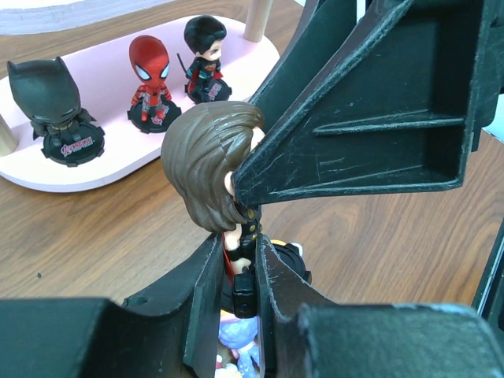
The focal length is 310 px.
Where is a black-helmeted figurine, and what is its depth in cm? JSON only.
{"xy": [44, 90], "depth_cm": 22.8}
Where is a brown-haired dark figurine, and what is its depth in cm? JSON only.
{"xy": [209, 141], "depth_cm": 11.0}
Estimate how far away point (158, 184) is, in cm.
33.9
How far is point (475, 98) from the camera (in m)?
0.096
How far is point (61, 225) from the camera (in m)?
0.292
